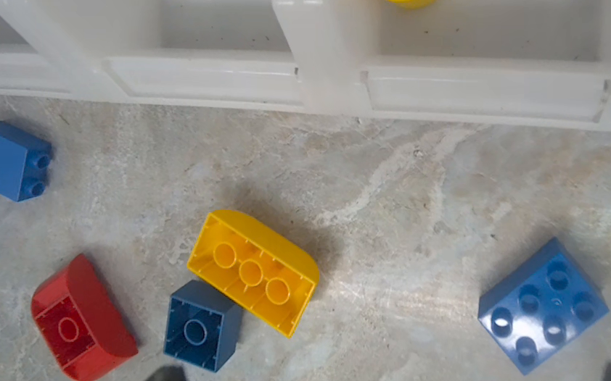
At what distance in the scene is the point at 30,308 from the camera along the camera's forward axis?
324 millimetres

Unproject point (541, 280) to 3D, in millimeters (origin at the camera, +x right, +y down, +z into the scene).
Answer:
(104, 37, 206)

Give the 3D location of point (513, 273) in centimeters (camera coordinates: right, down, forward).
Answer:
(10.0, 3.7, 22.5)

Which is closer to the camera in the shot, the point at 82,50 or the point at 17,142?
the point at 82,50

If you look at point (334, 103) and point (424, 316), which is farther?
point (424, 316)

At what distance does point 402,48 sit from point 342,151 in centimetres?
5.8

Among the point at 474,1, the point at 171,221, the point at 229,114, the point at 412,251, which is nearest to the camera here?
the point at 474,1

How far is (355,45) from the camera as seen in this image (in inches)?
7.28

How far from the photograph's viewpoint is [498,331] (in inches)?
8.54

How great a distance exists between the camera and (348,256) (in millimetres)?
262

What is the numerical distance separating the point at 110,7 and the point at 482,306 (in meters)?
0.216

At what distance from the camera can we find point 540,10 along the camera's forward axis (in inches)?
7.61

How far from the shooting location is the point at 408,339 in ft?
0.847

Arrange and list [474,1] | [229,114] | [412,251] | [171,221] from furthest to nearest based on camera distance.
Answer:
[171,221] → [229,114] → [412,251] → [474,1]

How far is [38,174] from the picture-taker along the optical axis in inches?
12.81

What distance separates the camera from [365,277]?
0.260m

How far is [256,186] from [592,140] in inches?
6.76

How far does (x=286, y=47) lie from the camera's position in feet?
0.814

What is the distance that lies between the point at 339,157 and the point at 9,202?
0.705 feet

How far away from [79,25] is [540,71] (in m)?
0.192

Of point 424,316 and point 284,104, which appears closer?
point 284,104

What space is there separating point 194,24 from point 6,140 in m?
0.129

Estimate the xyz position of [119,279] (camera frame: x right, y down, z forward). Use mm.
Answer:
(-103, 45, 324)
